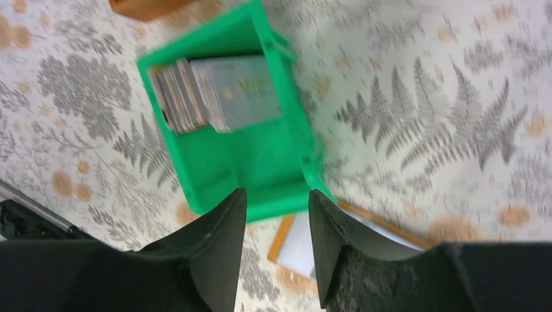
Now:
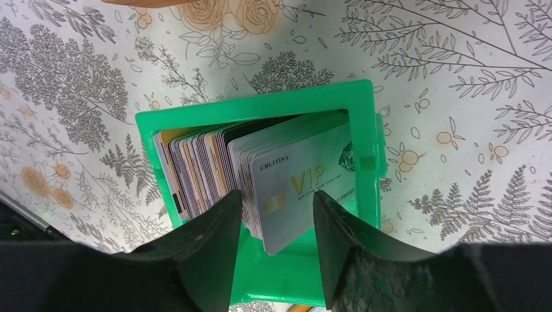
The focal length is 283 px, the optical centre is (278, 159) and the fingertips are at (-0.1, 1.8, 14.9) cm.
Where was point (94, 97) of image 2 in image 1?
[108, 97]
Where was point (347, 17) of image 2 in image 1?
out of view
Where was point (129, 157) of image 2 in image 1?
[132, 138]
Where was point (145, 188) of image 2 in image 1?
[146, 163]
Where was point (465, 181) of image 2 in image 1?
[364, 88]
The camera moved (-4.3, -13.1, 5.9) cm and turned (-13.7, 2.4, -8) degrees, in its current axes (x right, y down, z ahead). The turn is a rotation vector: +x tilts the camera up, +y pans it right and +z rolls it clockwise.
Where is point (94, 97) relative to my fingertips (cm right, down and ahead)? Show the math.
Same point in image 1: (108, 97)
Lens distortion: small
With the camera's turn undone = (108, 97) rotated by (13.7, -2.4, 8) degrees = (90, -10)
Shift in y = -10 - 97 = -107 px
Pixels from centre = -10 - 159 = -169 px
Depth = (focal length * move down - pixels from centre * move ahead) / shift = (283 * (-13.1) - (-169) * 5.9) / (-107) = (-3707.3 - (-997.1)) / (-107) = -2710.2 / (-107) = 25.3 cm
Right of the camera ≈ -16.8 cm
Down from the camera ≈ -5.6 cm
Offset = (right, down, depth) - fingertips = (-16.8, -5.6, 25.3) - (-0.1, 1.8, 14.9) = (-16.7, -7.4, 10.4) cm
Between the fingers? no
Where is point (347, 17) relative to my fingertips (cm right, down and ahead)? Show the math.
Same point in image 1: out of view, so can't triangulate
Estimated depth ≈ 16.9 cm
Right of the camera = (x - centre x) * depth / focal length = (347 - 278) * 16.9 / 283 = 4.1 cm
Down from the camera = (y - centre y) * depth / focal length = (17 - 159) * 16.9 / 283 = -8.5 cm
Offset = (right, down, depth) - fingertips = (4.1, -8.5, 16.9) - (-0.1, 1.8, 14.9) = (4.2, -10.3, 2.0) cm
Between the fingers? no
